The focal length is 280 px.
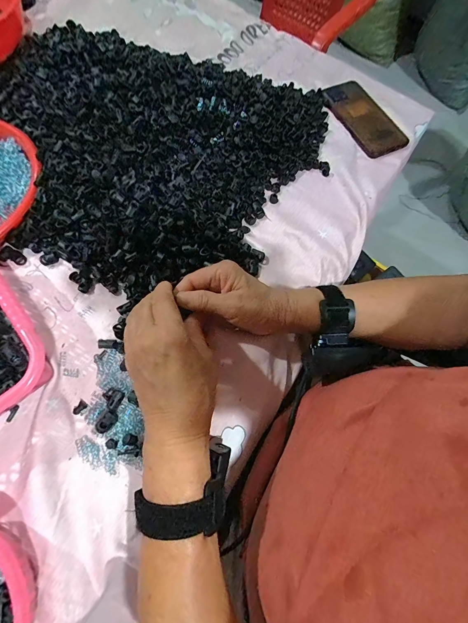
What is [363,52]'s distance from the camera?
146.2cm

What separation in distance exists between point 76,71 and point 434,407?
0.612 metres

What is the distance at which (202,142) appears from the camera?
0.425m

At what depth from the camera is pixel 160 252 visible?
13.69 inches

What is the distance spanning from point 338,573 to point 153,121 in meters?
0.544

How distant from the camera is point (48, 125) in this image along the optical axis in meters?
0.400

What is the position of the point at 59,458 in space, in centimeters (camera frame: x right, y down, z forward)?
(-17.9, 15.1, 29.0)

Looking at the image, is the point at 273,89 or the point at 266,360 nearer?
the point at 266,360

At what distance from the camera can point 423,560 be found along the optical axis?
0.526 feet

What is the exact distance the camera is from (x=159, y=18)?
55.9 cm

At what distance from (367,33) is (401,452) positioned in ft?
5.888

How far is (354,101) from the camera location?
49.1 centimetres

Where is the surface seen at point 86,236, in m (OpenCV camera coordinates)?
(-0.186, -0.094, 0.356)

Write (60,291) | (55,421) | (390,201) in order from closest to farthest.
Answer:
(55,421) → (60,291) → (390,201)

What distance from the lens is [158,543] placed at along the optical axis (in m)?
0.197

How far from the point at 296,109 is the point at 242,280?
33.1 centimetres

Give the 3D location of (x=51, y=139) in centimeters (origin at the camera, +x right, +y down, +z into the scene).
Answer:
(-25.2, -23.8, 39.0)

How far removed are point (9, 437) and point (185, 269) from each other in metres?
0.264

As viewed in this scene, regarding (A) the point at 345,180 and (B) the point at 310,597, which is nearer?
(B) the point at 310,597

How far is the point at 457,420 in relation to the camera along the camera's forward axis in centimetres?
19.9

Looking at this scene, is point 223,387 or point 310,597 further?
point 223,387

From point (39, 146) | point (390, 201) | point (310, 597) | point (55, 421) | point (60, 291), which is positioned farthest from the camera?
point (390, 201)

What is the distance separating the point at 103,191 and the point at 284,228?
0.786 feet
